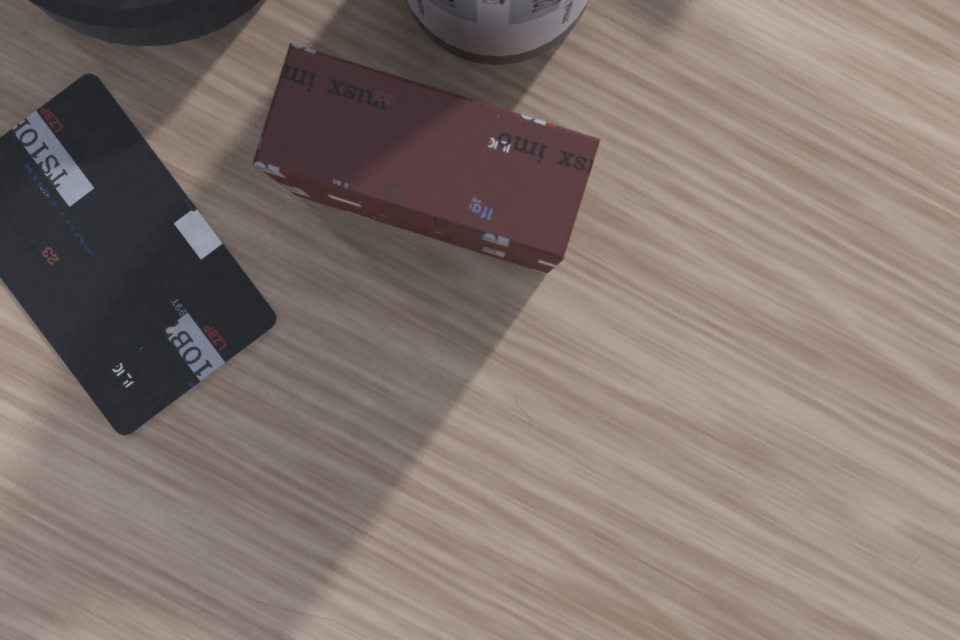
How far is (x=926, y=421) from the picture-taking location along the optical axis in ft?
1.472

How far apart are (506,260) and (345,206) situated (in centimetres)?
4.8

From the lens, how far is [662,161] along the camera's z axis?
1.473 ft

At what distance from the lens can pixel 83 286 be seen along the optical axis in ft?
1.470

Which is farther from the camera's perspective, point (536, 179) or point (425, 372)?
point (425, 372)

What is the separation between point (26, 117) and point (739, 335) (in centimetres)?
20.4

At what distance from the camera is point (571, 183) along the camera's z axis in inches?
14.24

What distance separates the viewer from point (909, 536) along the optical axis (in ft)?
1.471

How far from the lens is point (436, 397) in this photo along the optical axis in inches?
17.66

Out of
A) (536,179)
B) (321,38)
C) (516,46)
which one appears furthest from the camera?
(321,38)

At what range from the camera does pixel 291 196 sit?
1.473 feet

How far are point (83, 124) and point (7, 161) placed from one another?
2.3 cm

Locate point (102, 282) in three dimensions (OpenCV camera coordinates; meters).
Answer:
(-0.103, -0.010, 0.448)

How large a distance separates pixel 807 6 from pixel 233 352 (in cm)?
18.3

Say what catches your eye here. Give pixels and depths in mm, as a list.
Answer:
- card [117,258]: 448 mm

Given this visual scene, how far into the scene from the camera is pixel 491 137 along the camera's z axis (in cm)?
36.2

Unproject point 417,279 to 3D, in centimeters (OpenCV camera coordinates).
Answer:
(-1.7, -1.1, 44.9)

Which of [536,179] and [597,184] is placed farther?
[597,184]
